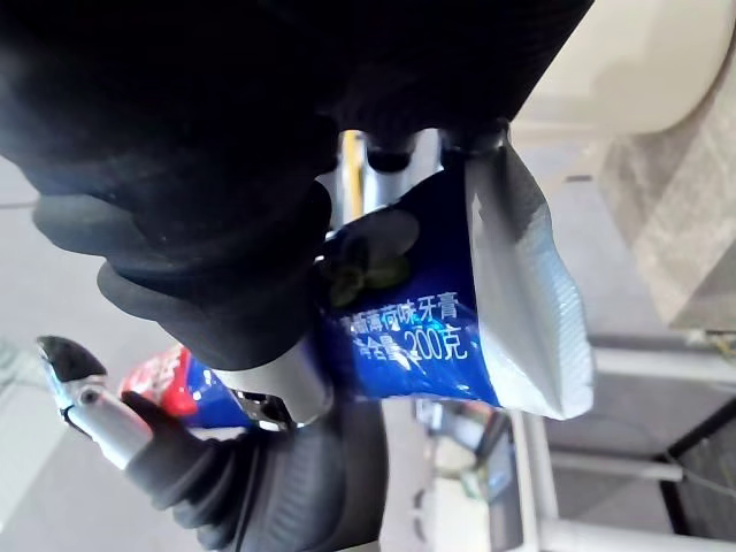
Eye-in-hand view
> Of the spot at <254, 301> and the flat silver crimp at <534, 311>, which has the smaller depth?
spot at <254, 301>
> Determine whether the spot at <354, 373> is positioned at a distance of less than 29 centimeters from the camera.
yes
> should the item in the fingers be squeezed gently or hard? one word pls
Gently
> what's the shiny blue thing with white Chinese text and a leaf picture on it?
It's a 200 g tube of mint-flavoured toothpaste.
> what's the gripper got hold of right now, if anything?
a tube of toothpaste
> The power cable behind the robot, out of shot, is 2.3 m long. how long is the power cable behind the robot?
2.3 m
